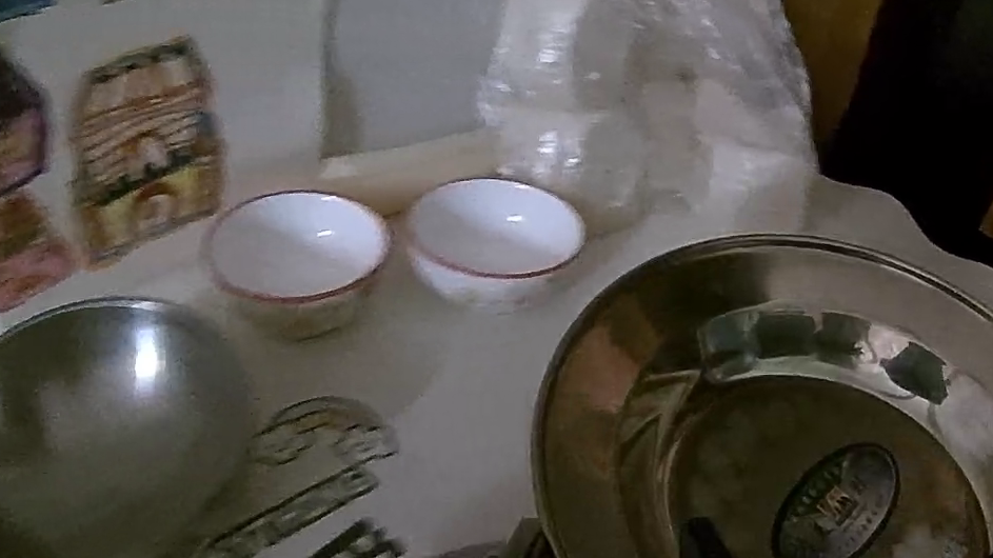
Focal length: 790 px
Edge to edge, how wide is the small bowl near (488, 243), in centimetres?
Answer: About 8 cm.
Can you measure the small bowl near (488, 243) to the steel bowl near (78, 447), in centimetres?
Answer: 23 cm
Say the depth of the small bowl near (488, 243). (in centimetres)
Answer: Approximately 40 cm.
